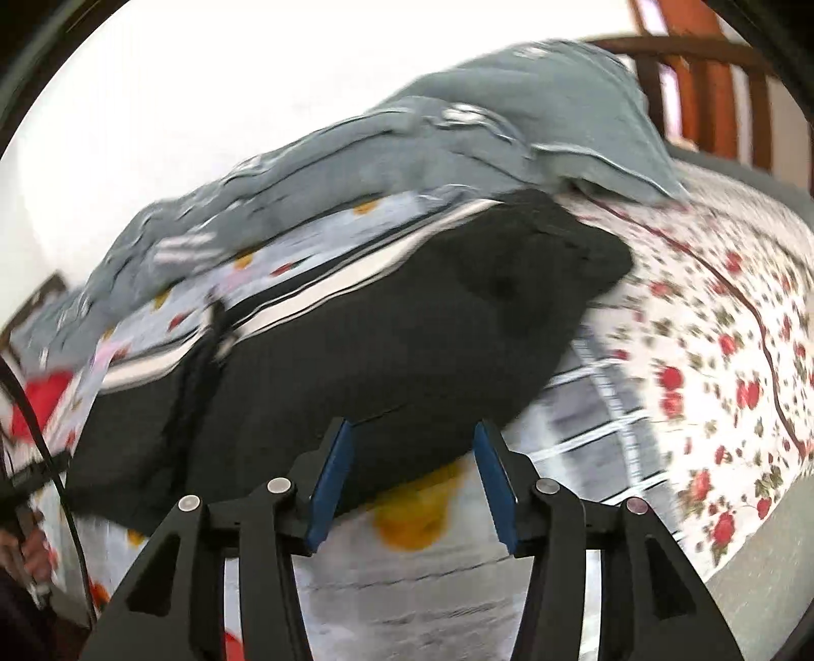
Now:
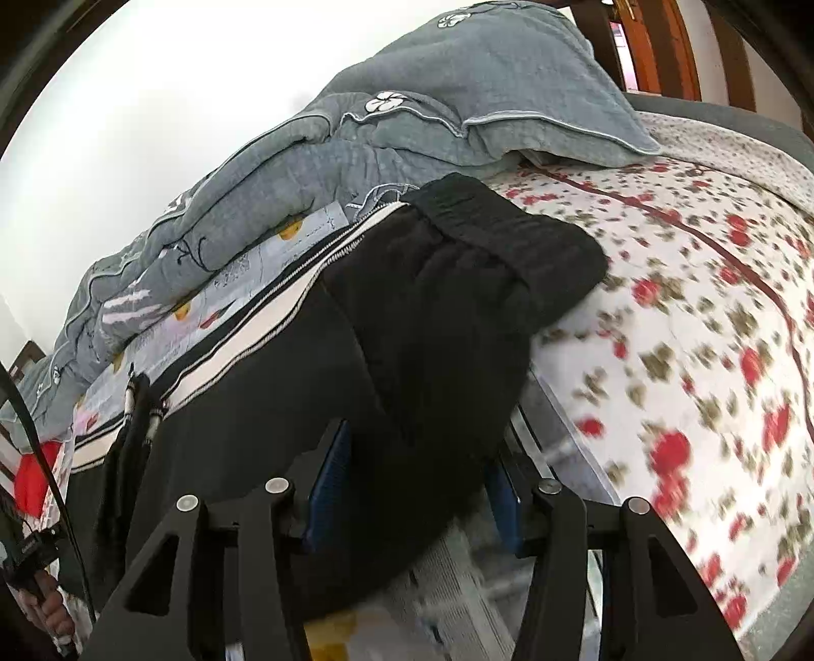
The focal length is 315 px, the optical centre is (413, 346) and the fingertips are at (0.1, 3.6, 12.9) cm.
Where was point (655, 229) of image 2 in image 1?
[670, 253]
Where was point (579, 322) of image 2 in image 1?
[611, 299]
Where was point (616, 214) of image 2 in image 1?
[643, 239]
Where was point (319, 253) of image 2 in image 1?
[417, 225]
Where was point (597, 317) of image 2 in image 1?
[623, 298]
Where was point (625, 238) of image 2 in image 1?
[647, 256]
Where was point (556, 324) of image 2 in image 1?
[596, 298]
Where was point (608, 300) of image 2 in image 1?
[631, 289]
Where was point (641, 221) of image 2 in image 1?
[660, 246]
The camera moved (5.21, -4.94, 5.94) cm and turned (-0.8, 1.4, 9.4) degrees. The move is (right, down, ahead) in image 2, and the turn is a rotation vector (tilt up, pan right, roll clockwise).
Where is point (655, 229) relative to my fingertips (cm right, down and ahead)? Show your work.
In image 1: (670, 253)
Lens distortion: too large to triangulate
Estimated depth ≈ 16.4 cm
Right of the camera ≈ 17.4 cm
Down from the camera ≈ -8.4 cm
From the fingertips = (right, down, depth) − fingertips = (17.4, -8.4, 16.4) − (0.1, 3.6, 12.9) = (17.3, -12.0, 3.5) cm
Between the fingers? no
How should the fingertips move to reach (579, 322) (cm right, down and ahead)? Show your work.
In image 1: (611, 299)
Lens distortion: too large to triangulate
Estimated depth ≈ 13.9 cm
Right of the camera ≈ 8.2 cm
Down from the camera ≈ -1.2 cm
From the fingertips = (right, down, depth) − fingertips = (8.2, -1.2, 13.9) − (0.1, 3.6, 12.9) = (8.1, -4.8, 1.0) cm
Between the fingers? no
